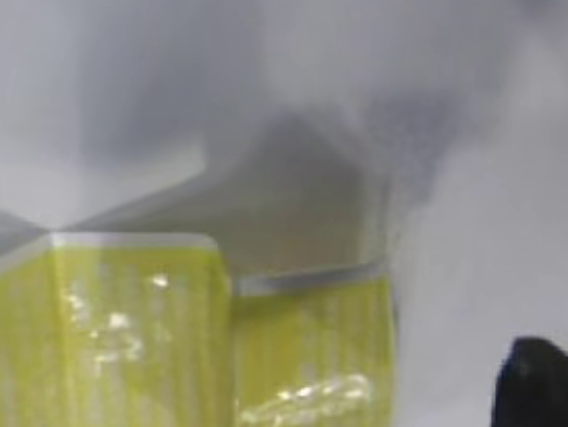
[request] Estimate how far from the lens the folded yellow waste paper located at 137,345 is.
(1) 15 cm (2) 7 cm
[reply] (1)
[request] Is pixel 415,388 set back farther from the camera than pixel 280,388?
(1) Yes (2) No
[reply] (1)
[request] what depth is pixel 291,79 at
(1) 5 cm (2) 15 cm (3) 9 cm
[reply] (2)
